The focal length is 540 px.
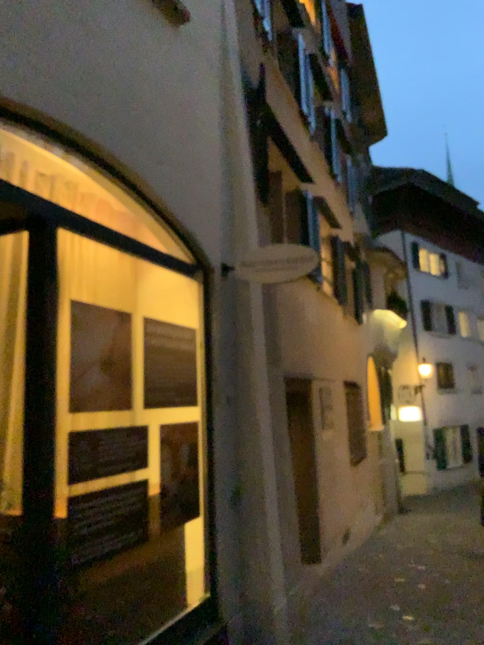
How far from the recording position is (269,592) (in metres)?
3.88

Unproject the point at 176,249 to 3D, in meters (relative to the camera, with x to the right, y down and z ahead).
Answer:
(-0.41, -0.42, 3.44)

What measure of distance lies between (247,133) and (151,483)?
3032 millimetres

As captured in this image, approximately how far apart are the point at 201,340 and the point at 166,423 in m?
0.73

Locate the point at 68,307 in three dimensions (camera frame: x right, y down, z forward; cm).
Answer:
(-79, -4, 248)

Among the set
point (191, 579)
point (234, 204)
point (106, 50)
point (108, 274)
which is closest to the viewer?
point (106, 50)

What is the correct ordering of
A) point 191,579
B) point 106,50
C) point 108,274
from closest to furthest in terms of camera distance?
point 106,50 < point 191,579 < point 108,274

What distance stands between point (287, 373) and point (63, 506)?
259cm

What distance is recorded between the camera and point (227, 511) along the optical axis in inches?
148

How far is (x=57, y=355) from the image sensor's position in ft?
7.79

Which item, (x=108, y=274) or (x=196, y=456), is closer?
(x=196, y=456)

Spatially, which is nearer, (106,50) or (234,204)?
(106,50)

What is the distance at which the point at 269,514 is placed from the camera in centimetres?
398

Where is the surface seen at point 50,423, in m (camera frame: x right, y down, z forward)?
(-0.80, 0.45, 2.29)

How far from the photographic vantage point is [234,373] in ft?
12.9

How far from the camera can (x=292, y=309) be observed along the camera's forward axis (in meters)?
4.82

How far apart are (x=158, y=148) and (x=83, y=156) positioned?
2.34ft

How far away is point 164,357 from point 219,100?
7.27ft

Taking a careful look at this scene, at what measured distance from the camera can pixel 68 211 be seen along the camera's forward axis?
2551 millimetres

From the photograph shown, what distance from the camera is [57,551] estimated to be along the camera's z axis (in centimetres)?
225

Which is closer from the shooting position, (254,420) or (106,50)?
(106,50)

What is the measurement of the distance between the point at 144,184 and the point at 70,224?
0.70 metres

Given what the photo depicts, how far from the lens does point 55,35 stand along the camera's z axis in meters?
2.48
